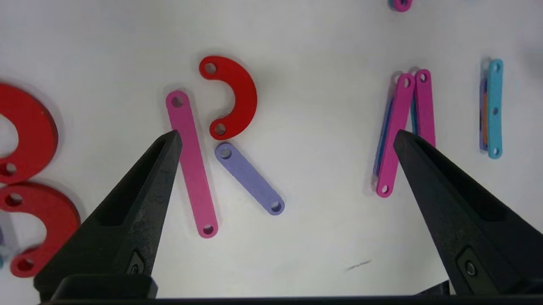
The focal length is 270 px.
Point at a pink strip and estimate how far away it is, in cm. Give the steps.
Position in the image: (191, 162)
Edges: (175, 90), (209, 237)
Size in the image = √((209 - 175)² + (237 - 90)²) = 151 px
Actual size ≈ 13.0 cm
Distance = focal length · actual size / size in the image = 270 · 13.0 / 151 = 23.2 cm
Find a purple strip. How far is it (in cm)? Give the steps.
Position in the image: (250, 177)
Edges: (242, 185), (257, 171)
Size in the image = √((257 - 242)² + (185 - 171)²) = 21 px
Actual size ≈ 1.9 cm
Distance = focal length · actual size / size in the image = 270 · 1.9 / 21 = 24.4 cm
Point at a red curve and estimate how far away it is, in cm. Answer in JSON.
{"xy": [239, 99], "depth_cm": 23.1}
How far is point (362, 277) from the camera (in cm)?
31.4
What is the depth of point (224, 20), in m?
0.222
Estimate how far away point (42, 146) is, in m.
0.192
